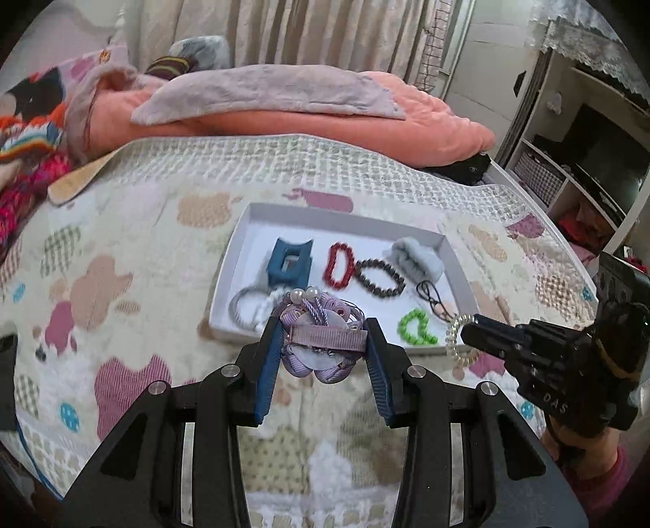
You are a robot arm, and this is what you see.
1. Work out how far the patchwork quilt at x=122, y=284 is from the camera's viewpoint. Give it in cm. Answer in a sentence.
The patchwork quilt at x=122, y=284 appears at a camera distance of 25.7 cm.
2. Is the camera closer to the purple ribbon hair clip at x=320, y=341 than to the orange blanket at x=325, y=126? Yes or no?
Yes.
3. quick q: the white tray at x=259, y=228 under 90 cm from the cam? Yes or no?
Yes.
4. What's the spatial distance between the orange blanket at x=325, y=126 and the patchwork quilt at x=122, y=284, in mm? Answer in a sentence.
The direct distance between the orange blanket at x=325, y=126 and the patchwork quilt at x=122, y=284 works out to 545 mm.
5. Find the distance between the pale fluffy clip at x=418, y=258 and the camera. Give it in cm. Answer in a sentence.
The pale fluffy clip at x=418, y=258 has a depth from the camera of 34.0 cm.
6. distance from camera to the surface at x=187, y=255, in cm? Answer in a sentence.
The estimated depth of the surface at x=187, y=255 from the camera is 31.5 cm.
